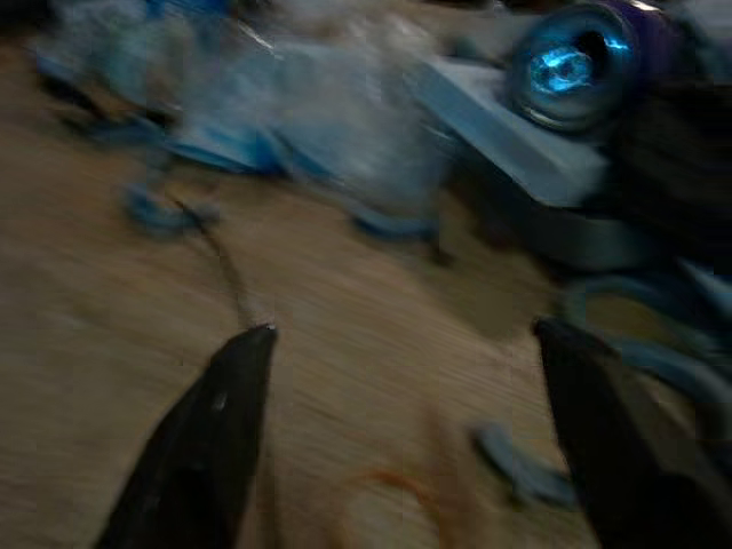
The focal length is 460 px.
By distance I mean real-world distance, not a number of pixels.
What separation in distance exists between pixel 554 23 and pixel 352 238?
0.148 meters

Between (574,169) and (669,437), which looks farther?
(574,169)

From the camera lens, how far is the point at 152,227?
246 millimetres

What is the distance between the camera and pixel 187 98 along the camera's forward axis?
302 millimetres

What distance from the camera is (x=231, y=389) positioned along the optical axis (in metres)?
0.080

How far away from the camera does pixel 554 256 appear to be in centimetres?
23.6

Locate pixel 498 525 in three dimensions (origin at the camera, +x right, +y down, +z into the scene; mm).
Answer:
(43, 84, 151)

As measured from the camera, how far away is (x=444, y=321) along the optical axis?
0.219m

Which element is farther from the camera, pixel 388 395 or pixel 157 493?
pixel 388 395

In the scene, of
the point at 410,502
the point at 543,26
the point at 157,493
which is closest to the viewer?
the point at 157,493

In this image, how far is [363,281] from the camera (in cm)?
23.3

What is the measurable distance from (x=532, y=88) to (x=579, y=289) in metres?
0.105

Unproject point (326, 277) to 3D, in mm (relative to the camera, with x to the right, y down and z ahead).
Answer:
(-20, 4, 233)

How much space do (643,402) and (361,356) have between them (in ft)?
0.442

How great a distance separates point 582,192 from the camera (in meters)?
0.214

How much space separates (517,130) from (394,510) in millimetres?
177

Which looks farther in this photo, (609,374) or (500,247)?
(500,247)

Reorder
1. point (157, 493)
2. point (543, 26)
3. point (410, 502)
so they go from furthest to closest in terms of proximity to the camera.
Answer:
point (543, 26) → point (410, 502) → point (157, 493)

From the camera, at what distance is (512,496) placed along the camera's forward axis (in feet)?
0.518

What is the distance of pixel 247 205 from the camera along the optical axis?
0.269 m

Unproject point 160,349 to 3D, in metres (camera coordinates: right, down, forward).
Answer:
(-0.085, 0.033, 0.191)

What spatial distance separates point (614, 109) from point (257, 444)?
0.215 metres

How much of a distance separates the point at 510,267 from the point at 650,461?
0.190 m
